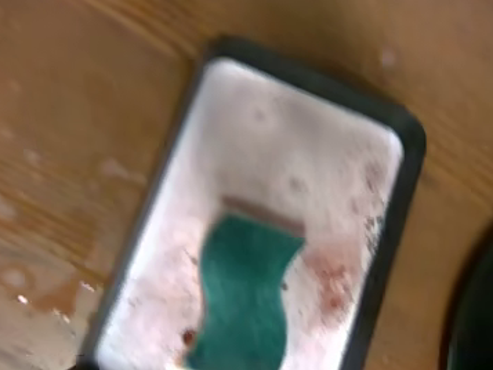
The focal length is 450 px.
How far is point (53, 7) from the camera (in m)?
0.325
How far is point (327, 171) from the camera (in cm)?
35.8
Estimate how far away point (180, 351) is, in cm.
31.9
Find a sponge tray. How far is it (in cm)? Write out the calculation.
Position in the image: (268, 133)
Opposite edges: (141, 210), (378, 307)
Apparent size = sqrt((378 - 141)^2 + (307 - 210)^2) = 256 px
Physical size: about 18.8 cm
Depth = focal length * physical size / apparent size = 450 * 18.8 / 256 = 33.0 cm
